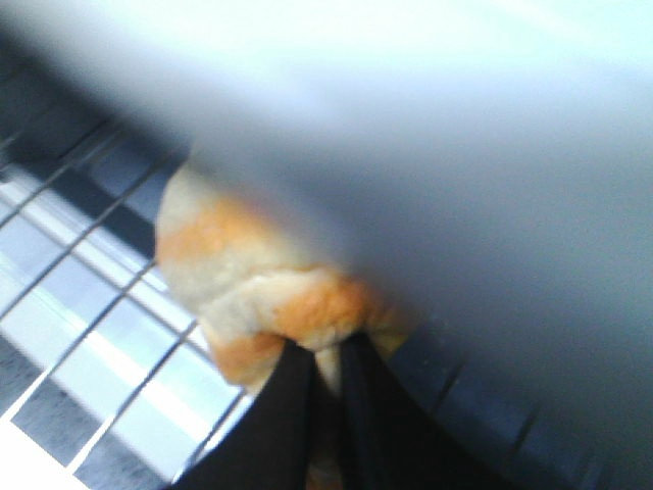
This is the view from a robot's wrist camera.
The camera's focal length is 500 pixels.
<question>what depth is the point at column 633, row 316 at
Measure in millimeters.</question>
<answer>102 mm</answer>
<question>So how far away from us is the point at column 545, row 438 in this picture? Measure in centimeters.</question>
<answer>18.1 cm</answer>
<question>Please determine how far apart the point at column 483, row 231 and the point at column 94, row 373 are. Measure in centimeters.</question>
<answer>15.4 cm</answer>
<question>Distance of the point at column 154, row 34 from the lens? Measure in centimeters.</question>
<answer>15.1 cm</answer>
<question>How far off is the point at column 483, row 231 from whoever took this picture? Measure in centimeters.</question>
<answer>14.3 cm</answer>
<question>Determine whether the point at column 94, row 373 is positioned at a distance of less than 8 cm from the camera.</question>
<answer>no</answer>
